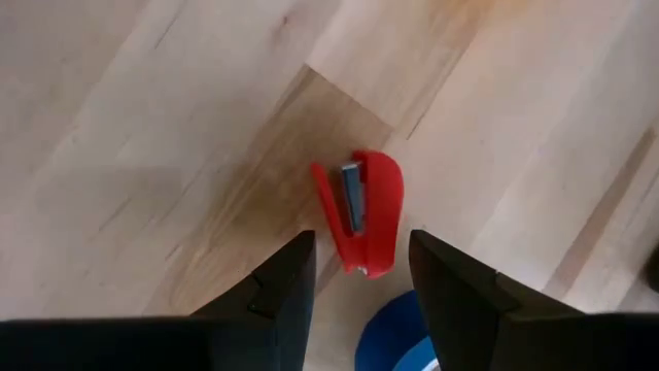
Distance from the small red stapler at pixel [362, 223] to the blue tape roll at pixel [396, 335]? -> Approximately 0.042m
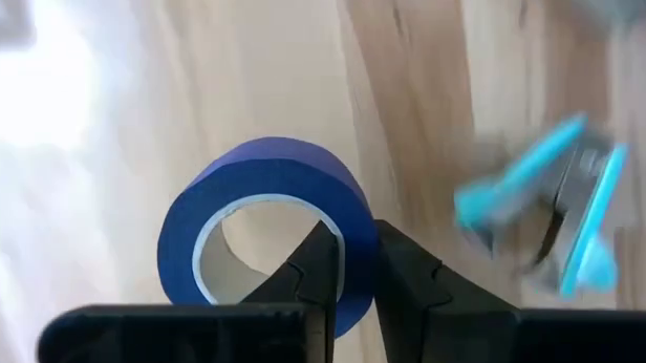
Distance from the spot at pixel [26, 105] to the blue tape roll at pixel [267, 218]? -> Approximately 0.135m
